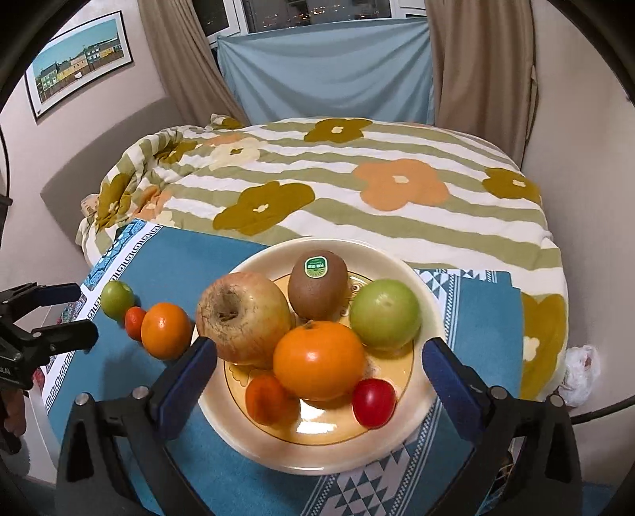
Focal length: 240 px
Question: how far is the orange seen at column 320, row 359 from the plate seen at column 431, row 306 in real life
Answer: about 9.5 centimetres

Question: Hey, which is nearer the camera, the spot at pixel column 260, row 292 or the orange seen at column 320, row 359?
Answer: the orange seen at column 320, row 359

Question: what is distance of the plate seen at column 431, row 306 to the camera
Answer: about 17.0 centimetres

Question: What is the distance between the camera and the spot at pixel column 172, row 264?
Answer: about 29.9 centimetres

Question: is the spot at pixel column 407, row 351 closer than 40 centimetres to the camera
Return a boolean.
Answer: true

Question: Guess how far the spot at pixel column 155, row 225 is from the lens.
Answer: about 38.1 centimetres

